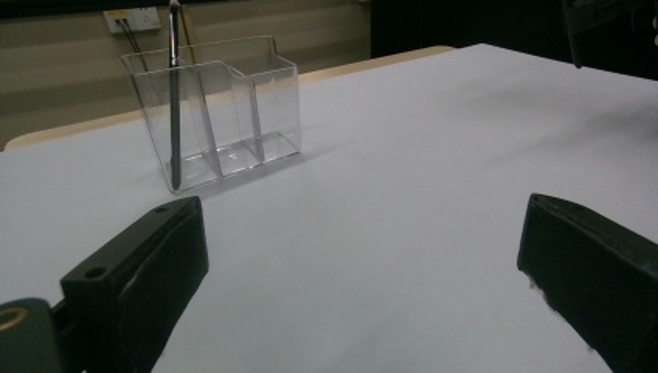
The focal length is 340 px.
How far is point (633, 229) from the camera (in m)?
0.247
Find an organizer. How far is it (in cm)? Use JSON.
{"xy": [233, 78], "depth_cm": 26.1}
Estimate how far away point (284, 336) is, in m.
0.181
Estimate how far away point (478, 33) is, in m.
1.256
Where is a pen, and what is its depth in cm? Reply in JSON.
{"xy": [173, 104], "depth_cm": 24.6}
